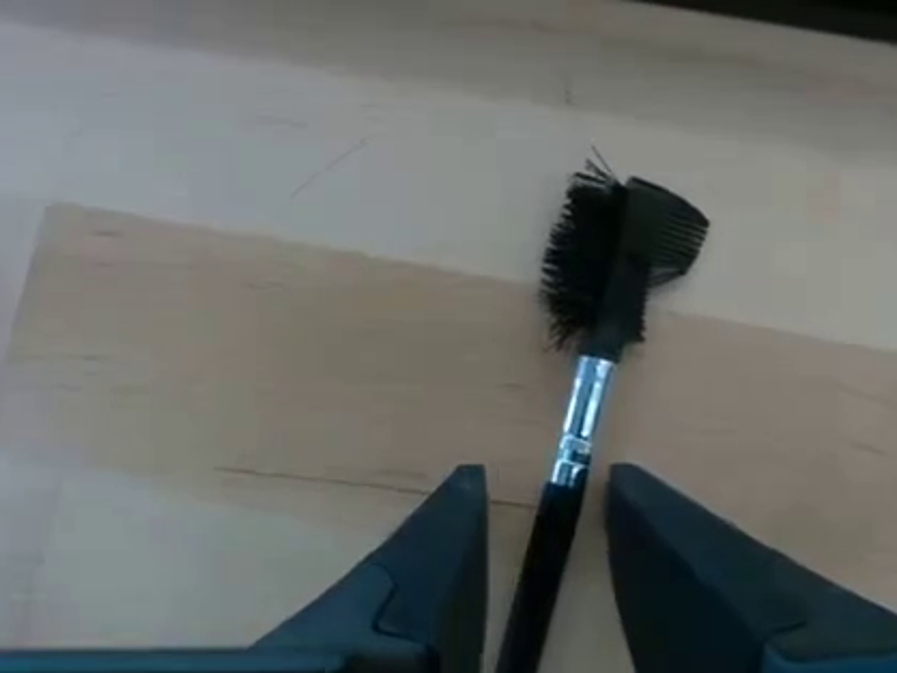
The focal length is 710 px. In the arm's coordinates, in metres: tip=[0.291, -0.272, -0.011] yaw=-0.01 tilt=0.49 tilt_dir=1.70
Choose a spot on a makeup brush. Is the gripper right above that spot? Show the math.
Makeup brush: at (588, 368)
Going straight down, the gripper lands at: (560, 502)
Error right in the image ~ 0.005 m
Error up in the image ~ 0.021 m
Image right, in the arm's axes = (cos(yaw), sin(yaw)) = (cos(-0.01), sin(-0.01)) = (1.000, -0.010)
Image up, in the arm's axes = (-sin(yaw), cos(yaw)) = (0.010, 1.000)
Move = error right * image right + error up * image up = 0.005 * (1.000, -0.010) + 0.021 * (0.010, 1.000) = (0.005, 0.021) m
Goal = tip + move = (0.291, -0.272) + (0.005, 0.021) = (0.296, -0.251) m
Length of the move = sqrt(0.005**2 + 0.021**2) = 0.022 m
Lined up (within 0.02 m)? 0.022 >= 0.02, so no
